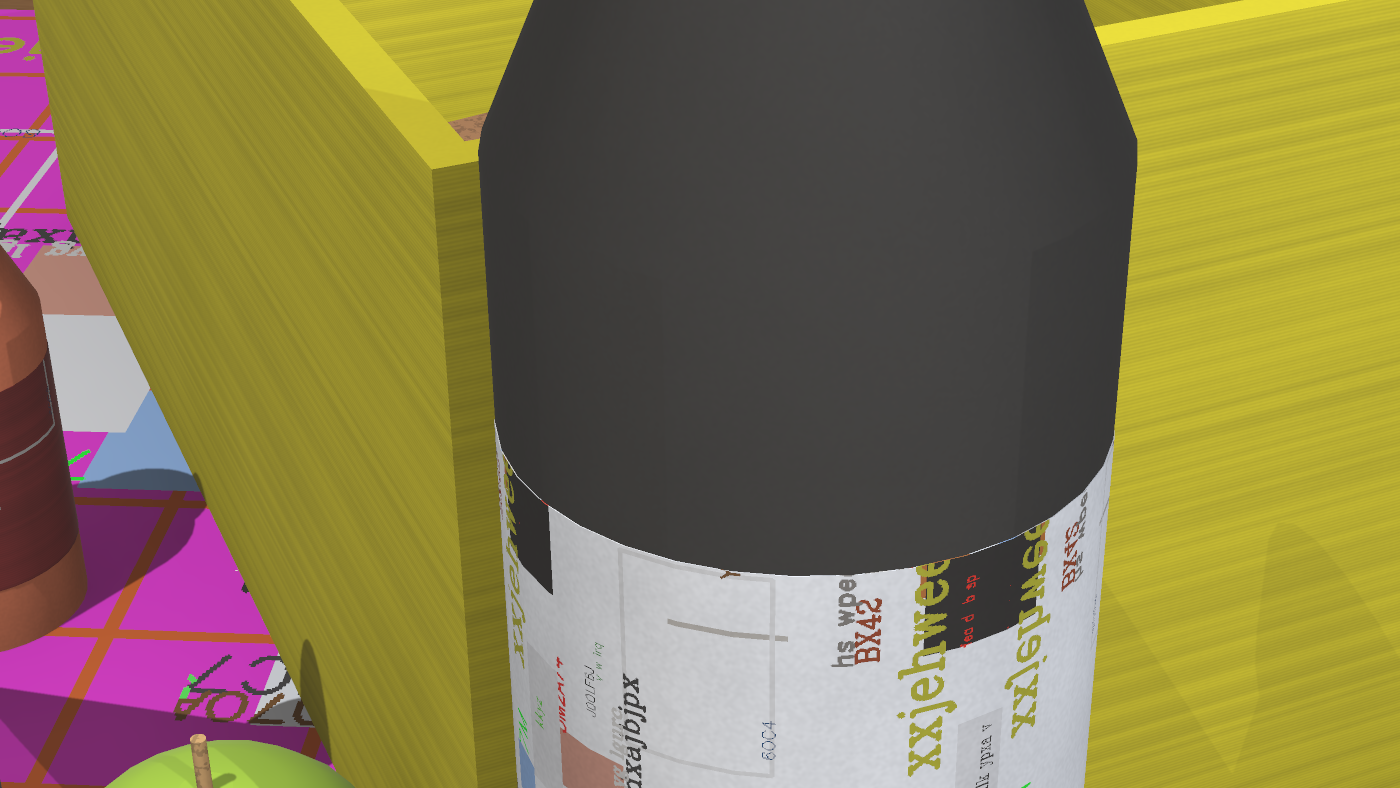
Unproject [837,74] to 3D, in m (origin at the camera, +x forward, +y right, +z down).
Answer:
(0.238, 0.014, -0.032)

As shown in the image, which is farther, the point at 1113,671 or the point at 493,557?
the point at 1113,671

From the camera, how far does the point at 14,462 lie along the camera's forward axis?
0.487m

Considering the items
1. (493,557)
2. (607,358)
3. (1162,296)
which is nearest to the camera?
(607,358)

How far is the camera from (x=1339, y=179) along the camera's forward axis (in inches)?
14.60

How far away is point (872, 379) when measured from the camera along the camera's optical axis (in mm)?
247

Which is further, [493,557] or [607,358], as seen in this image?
[493,557]

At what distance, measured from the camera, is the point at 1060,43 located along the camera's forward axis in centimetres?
25.1

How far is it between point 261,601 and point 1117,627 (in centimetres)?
20.0

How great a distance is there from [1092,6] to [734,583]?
15.72 inches

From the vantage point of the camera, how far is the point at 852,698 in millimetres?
267

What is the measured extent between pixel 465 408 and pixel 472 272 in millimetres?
21

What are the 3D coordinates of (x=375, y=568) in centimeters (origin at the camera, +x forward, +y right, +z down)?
(39.1, -5.4, 2.9)

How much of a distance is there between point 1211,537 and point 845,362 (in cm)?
16.9

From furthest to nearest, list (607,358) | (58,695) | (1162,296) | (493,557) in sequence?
(58,695)
(1162,296)
(493,557)
(607,358)

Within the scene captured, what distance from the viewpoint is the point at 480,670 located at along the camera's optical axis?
34.6cm

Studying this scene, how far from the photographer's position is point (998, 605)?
0.268 meters

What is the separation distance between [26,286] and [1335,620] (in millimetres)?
269

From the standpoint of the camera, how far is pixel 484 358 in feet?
1.055

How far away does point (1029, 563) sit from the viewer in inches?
10.57

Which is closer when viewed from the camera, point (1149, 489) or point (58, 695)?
point (1149, 489)

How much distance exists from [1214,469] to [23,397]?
244 mm

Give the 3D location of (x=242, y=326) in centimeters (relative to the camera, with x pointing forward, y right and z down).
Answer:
(45.9, -8.9, -1.3)
